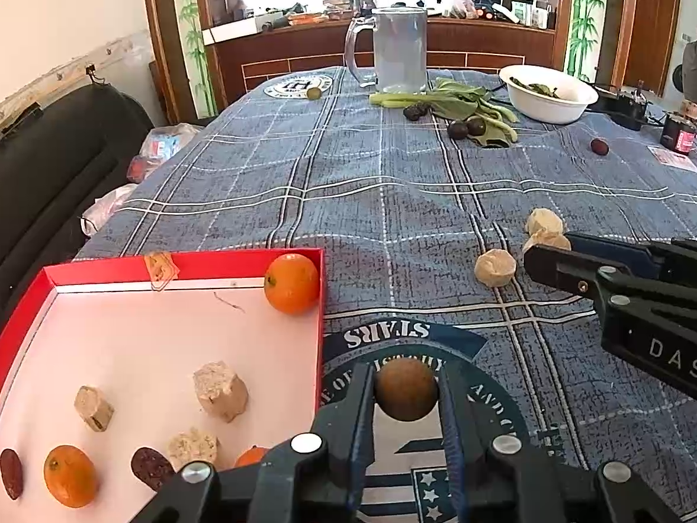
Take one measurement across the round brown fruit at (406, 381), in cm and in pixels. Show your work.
Actual span ≈ 2.1 cm
Edge pixels: (406, 357), (406, 422)
Span in pixels = 422 - 357 = 65 px
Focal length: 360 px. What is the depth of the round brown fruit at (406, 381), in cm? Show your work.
Depth = focal length * actual span / span in pixels = 360 * 2.1 / 65 = 11.6 cm
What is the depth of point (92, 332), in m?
0.188
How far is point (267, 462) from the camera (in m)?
0.069
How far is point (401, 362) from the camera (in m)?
0.118
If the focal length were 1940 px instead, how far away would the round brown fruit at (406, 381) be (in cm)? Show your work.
Depth = focal length * actual span / span in pixels = 1940 * 2.1 / 65 = 62.7 cm
